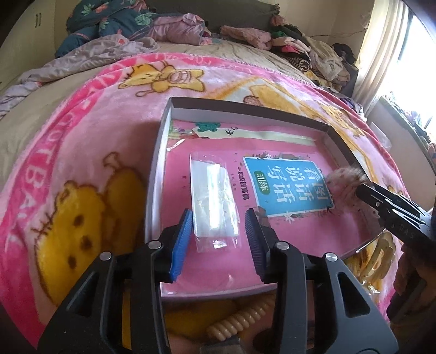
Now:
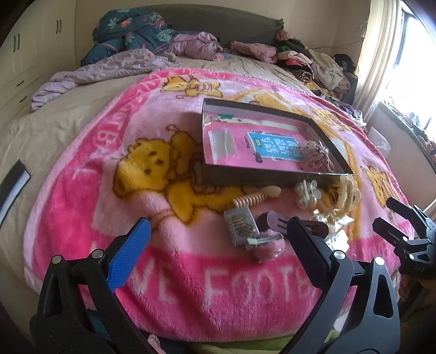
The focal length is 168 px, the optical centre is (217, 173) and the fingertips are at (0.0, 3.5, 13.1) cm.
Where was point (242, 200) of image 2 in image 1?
[230, 326]
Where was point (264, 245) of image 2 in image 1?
out of view
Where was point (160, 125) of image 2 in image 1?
[95, 154]
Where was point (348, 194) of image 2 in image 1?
[383, 261]
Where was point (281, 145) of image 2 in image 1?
[299, 181]
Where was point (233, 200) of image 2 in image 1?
[212, 329]
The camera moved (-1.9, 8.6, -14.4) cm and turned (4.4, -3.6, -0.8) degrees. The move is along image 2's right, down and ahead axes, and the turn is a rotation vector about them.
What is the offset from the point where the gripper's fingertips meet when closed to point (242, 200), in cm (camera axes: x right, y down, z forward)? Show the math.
Match in image 1: (230, 326)
Lens distortion: too large to triangulate
Estimated depth ≈ 21.6 cm
Right of the camera = (x - centre x) * depth / focal length = (242 - 217) * 21.6 / 168 = 3.2 cm
Down from the camera = (y - centre y) * depth / focal length = (200 - 173) * 21.6 / 168 = 3.5 cm
Offset = (right, down, depth) - fingertips = (3.2, 3.5, 21.6) - (0.0, 3.5, 13.1) = (3.2, 0.0, 8.5) cm
Is that point where the fingertips would close? no
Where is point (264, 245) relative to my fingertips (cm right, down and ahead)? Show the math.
Match in image 1: out of view, so can't triangulate
Estimated depth ≈ 16.9 cm
Right of the camera ≈ 5.2 cm
Down from the camera ≈ 7.9 cm
Offset = (right, down, depth) - fingertips = (5.2, 7.9, 16.9) - (0.0, 3.5, 13.1) = (5.2, 4.4, 3.8) cm
Is that point where the fingertips would close? no
